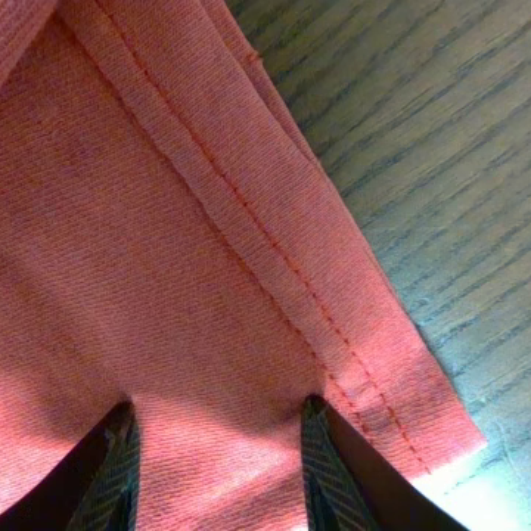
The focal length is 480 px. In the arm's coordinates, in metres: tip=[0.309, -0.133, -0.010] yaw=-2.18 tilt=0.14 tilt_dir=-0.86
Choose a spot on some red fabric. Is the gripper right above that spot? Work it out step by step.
Red fabric: at (55, 238)
Where the gripper would land: (215, 439)
Gap right in the image: about -0.028 m
Gap up in the image: about 0.042 m
Image right, in the arm's axes = (cos(yaw), sin(yaw)) = (cos(-2.18), sin(-2.18)) = (-0.572, -0.820)
Image up, in the arm's axes = (-sin(yaw), cos(yaw)) = (0.820, -0.572)
Move = gap right * image right + gap up * image up = -0.028 * (-0.572, -0.820) + 0.042 * (0.820, -0.572) = (0.050, -0.001) m
Target = tip + move = (0.309, -0.133) + (0.050, -0.001) = (0.359, -0.134) m
Length of the move = sqrt(0.050^2 + (-0.001)^2) = 0.050 m
Lined up (within 0.02 m)? 0.050 >= 0.02, so no
